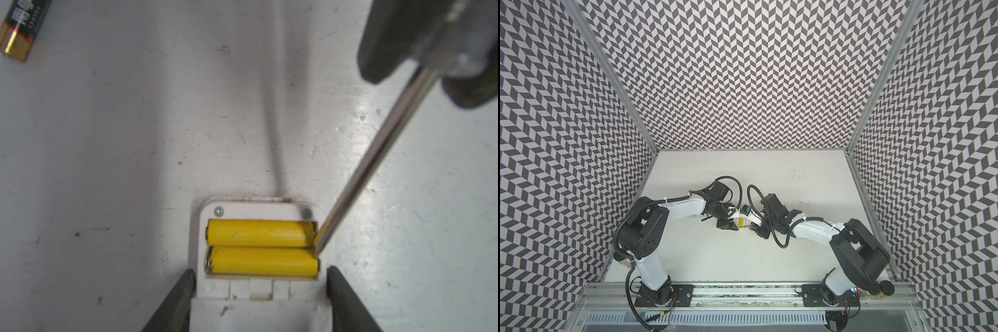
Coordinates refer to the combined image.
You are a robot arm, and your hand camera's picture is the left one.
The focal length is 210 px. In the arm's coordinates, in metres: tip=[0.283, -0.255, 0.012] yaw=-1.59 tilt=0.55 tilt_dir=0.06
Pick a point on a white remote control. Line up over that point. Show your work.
White remote control: pixel (258, 310)
Spot straight below the gripper: (249, 280)
Error right in the image ~ 0.004 m
Error up in the image ~ -0.005 m
Image right, in the arm's axes = (cos(yaw), sin(yaw)) = (cos(-1.59), sin(-1.59)) = (-0.019, -1.000)
Image up, in the arm's axes = (-sin(yaw), cos(yaw)) = (1.000, -0.019)
Move = error right * image right + error up * image up = 0.004 * (-0.019, -1.000) + (-0.005) * (1.000, -0.019) = (-0.005, -0.004) m
New position = tip + move = (0.283, -0.255) + (-0.005, -0.004) = (0.278, -0.259) m
Length of the move = sqrt((-0.005)**2 + (-0.004)**2) = 0.006 m
Already lined up (within 0.02 m)? 0.006 < 0.02, so yes
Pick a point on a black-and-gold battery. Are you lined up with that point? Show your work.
Black-and-gold battery: pixel (25, 11)
Spot straight below the gripper: (249, 280)
Error right in the image ~ -0.103 m
Error up in the image ~ 0.115 m
Image right, in the arm's axes = (cos(yaw), sin(yaw)) = (cos(-1.59), sin(-1.59)) = (-0.019, -1.000)
Image up, in the arm's axes = (-sin(yaw), cos(yaw)) = (1.000, -0.019)
Move = error right * image right + error up * image up = -0.103 * (-0.019, -1.000) + 0.115 * (1.000, -0.019) = (0.117, 0.101) m
New position = tip + move = (0.283, -0.255) + (0.117, 0.101) = (0.400, -0.154) m
Length of the move = sqrt(0.117**2 + 0.101**2) = 0.155 m
Lined up (within 0.02 m)? 0.155 >= 0.02, so no
